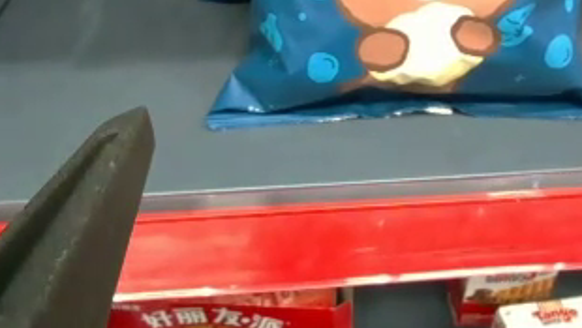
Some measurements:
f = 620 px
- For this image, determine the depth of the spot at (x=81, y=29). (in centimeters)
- The camera is 38.9 centimeters from the spot at (x=81, y=29).
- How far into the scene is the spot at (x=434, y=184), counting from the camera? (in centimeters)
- Its depth is about 28.2 centimeters.
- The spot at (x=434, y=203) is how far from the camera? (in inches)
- 10.9 inches or so.
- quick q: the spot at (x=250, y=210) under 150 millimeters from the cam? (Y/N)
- N
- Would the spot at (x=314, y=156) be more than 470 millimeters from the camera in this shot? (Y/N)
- N
